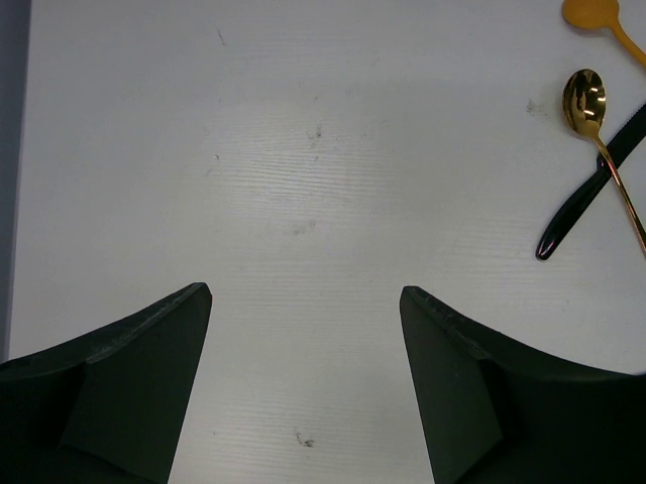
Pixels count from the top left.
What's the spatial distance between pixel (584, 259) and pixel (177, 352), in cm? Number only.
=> 34.8
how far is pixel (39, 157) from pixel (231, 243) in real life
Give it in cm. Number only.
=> 20.9
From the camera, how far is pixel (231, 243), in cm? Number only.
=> 35.8
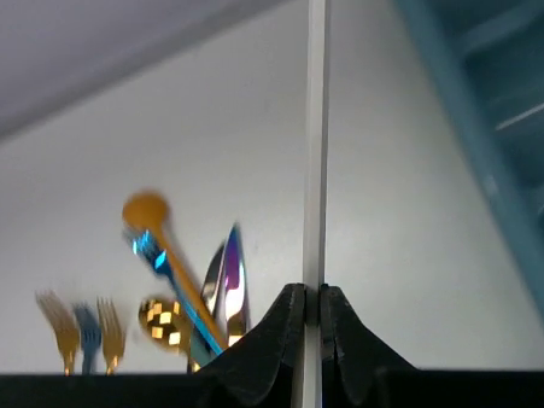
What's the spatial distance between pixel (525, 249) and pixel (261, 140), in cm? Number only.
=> 25.0
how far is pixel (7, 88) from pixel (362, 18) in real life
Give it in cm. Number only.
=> 39.4
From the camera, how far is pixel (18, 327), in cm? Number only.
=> 50.0
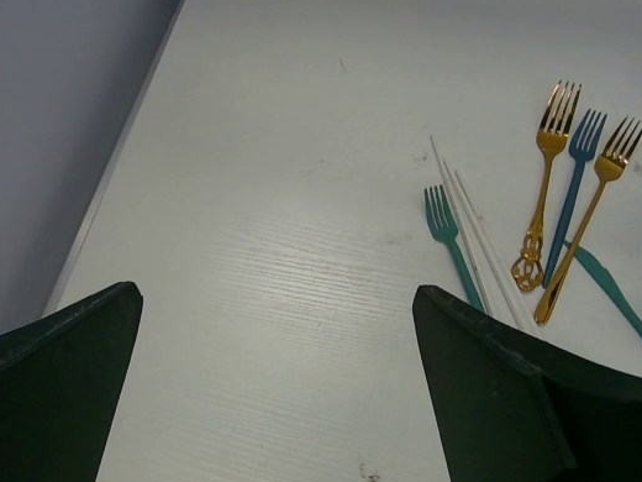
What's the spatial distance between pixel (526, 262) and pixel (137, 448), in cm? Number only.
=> 34.3
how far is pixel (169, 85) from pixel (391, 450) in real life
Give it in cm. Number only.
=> 39.9
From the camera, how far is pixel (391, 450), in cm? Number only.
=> 35.6
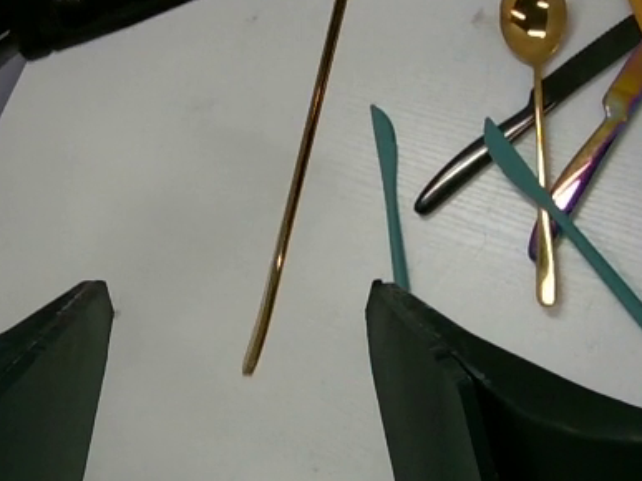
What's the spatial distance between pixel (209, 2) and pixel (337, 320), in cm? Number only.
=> 32.0
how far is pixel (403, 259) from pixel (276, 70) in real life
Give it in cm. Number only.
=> 19.4
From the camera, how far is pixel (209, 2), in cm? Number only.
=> 57.5
